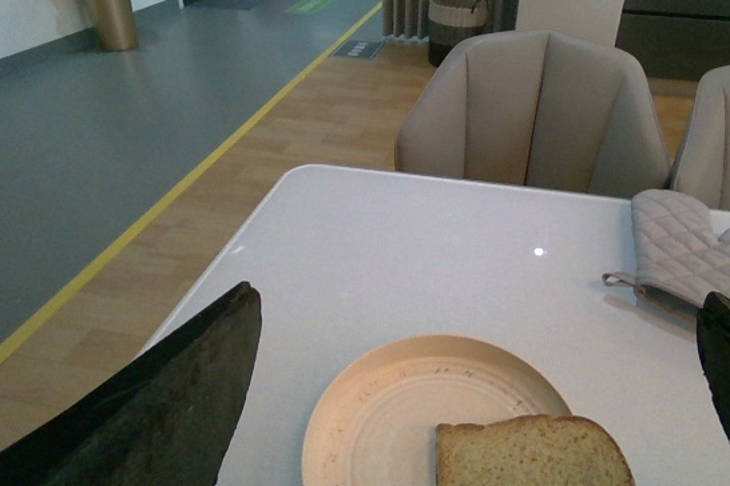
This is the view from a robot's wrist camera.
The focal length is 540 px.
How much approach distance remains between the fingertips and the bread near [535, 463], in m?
Around 0.159 metres forward.

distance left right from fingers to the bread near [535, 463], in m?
Approximately 0.071 metres to the right.

